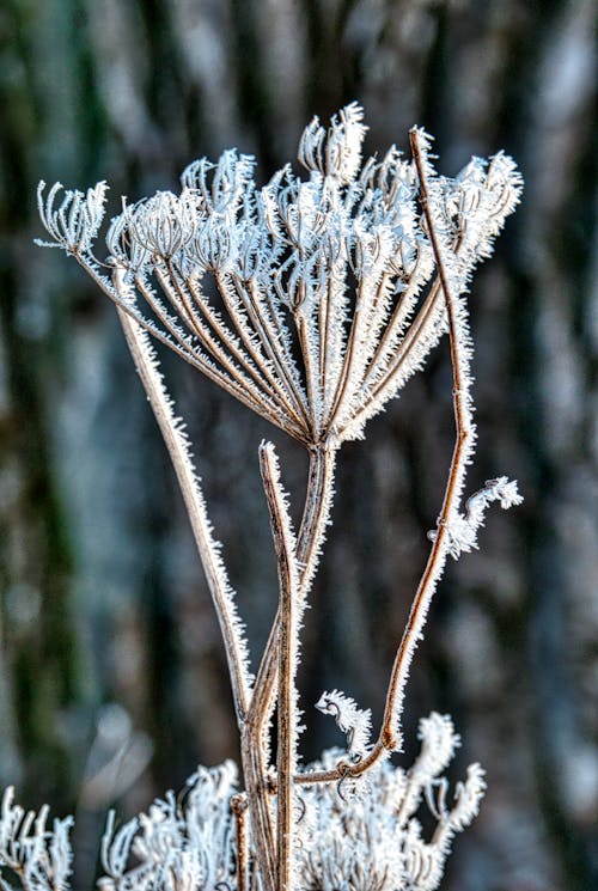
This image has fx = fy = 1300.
[request] Depth reading at the frost-covered plant located at x=319, y=384?
A) 0.277 m
B) 0.530 m
[reply] A) 0.277 m
[request] The spot at pixel x=461, y=190 — depth?
A) 0.162 m
B) 0.271 m
C) 0.097 m
D) 0.454 m
[reply] B) 0.271 m
[request] how far away is the thin twig located at x=444, y=517 from the camera in this shot
A) 0.267 m
B) 0.527 m
C) 2.057 m
D) 1.042 m
[reply] A) 0.267 m
[request] How far does the camera sit from the spot at pixel x=209, y=229?
A) 0.141 m
B) 0.075 m
C) 0.265 m
[reply] C) 0.265 m
